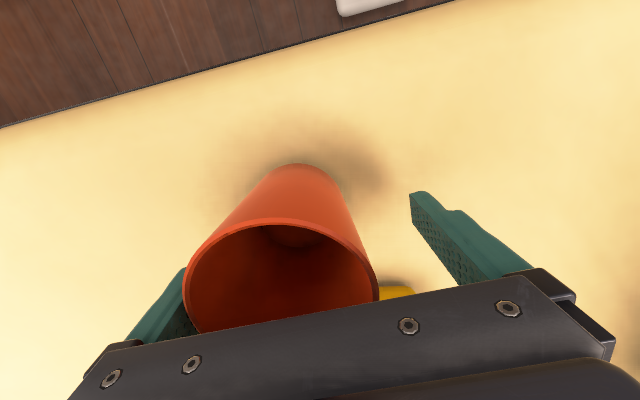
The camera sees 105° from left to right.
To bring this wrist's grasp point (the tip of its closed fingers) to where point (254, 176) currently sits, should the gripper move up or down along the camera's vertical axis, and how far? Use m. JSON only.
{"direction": "up", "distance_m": 0.033}

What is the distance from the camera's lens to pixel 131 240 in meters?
0.184

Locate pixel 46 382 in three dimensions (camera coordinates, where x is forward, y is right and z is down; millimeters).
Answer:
(246, -271, 181)

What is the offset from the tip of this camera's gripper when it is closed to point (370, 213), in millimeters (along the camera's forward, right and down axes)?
(26, 37, -7)

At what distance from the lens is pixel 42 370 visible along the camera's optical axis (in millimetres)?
239

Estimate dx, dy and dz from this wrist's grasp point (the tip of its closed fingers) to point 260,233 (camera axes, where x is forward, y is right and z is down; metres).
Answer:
(0.015, -0.039, 0.005)

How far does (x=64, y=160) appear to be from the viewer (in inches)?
6.35

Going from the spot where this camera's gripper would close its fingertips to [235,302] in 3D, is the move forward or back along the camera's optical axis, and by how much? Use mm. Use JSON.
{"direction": "back", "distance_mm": 34}

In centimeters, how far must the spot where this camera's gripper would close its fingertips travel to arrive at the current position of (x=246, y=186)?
5.8

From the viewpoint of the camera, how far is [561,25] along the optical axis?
13.6 centimetres

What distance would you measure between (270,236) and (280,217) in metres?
0.100

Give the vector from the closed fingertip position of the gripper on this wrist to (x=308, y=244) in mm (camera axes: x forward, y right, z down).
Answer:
(25, -7, 15)

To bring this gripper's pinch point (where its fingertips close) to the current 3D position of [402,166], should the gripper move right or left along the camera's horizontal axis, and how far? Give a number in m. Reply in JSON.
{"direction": "right", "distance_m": 0.055}

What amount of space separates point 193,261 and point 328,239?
101 mm

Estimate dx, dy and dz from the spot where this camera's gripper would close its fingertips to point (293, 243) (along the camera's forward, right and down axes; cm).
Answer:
(2.5, -1.8, 1.4)

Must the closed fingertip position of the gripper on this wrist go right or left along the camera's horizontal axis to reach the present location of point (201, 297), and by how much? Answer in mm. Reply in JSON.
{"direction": "left", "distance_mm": 46}

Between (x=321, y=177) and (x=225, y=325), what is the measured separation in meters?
0.086

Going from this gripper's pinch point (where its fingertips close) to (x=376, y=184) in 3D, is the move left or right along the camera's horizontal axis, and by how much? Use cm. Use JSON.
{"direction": "right", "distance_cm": 3.9}

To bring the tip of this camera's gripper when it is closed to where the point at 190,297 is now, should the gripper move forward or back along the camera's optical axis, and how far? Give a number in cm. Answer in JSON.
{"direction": "back", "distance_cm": 6.1}

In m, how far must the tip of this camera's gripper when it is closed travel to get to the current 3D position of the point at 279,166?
0.049
